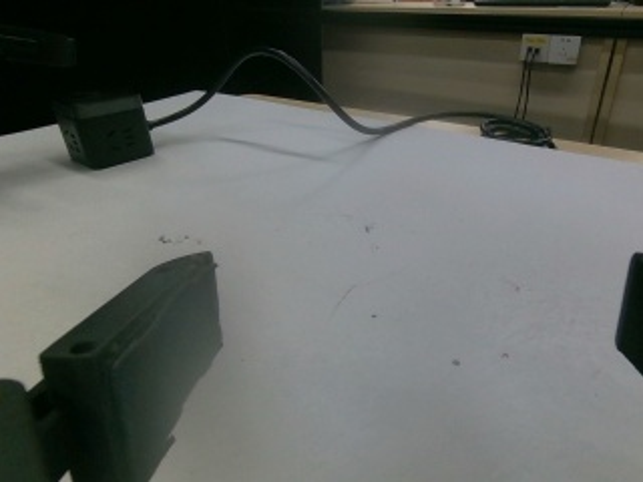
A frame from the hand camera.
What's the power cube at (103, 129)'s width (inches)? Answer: 2.9
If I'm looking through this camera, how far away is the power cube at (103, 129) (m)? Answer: 0.376
